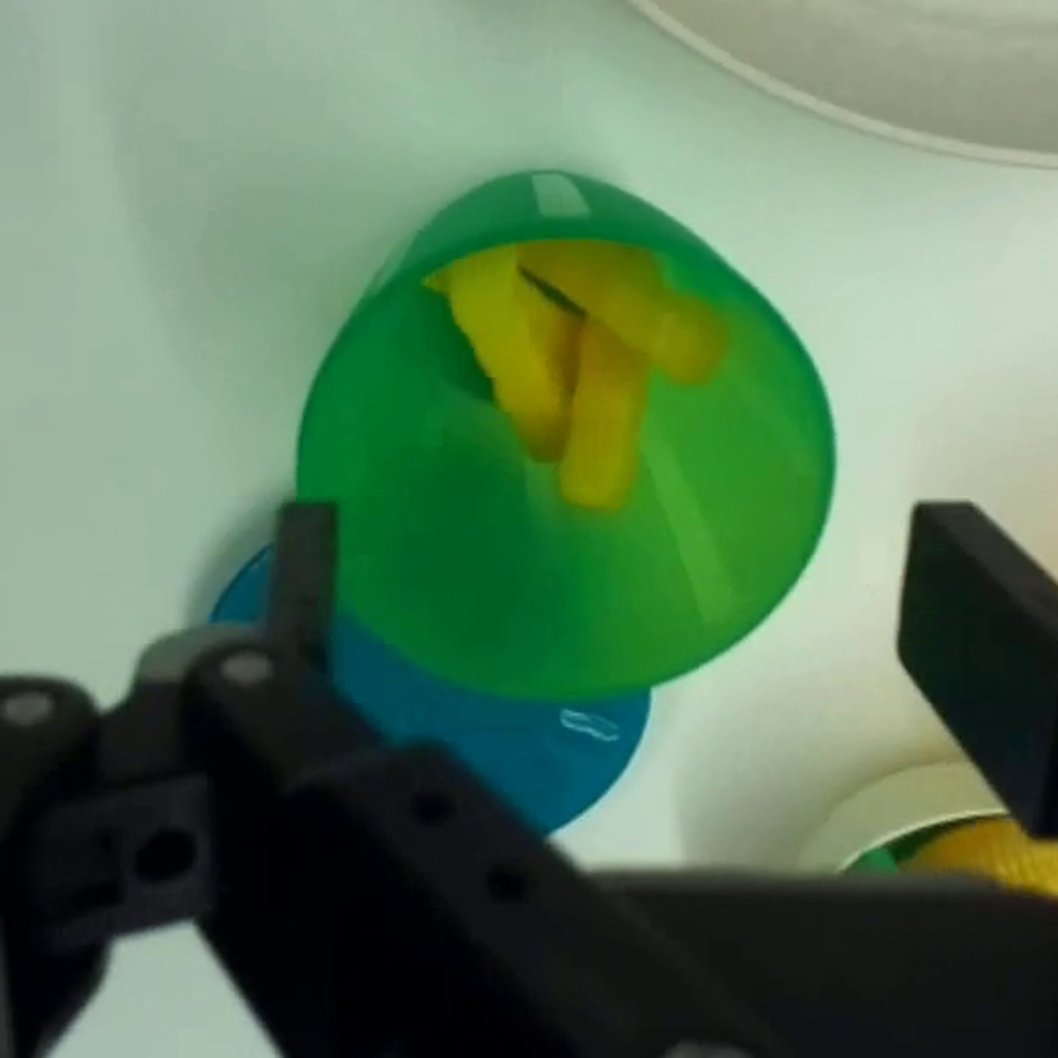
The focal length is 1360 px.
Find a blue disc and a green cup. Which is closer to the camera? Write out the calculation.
Blue disc: pixel (548, 750), depth ≈ 31.1 cm
Green cup: pixel (541, 598), depth ≈ 23.3 cm
Comparison: 23.3 < 31.1
Closer to the camera: green cup
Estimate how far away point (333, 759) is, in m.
0.102
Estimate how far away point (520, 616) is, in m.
0.227
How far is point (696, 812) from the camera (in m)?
0.326
